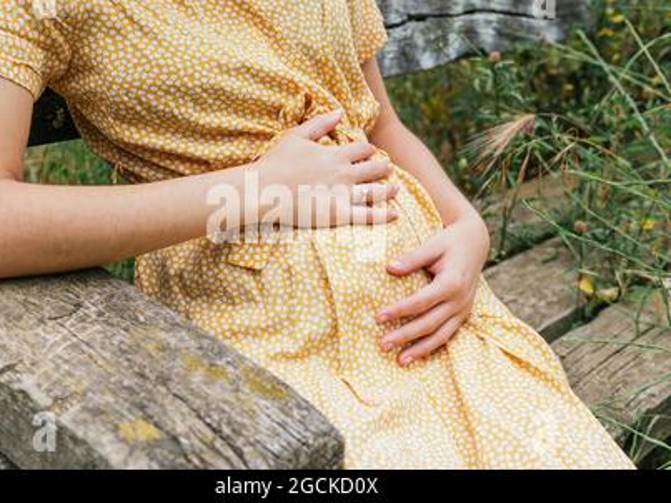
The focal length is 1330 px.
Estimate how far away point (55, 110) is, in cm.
154.4
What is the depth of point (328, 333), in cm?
131.9
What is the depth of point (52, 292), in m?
1.206
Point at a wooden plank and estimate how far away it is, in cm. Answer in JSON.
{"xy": [538, 287], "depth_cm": 196.1}
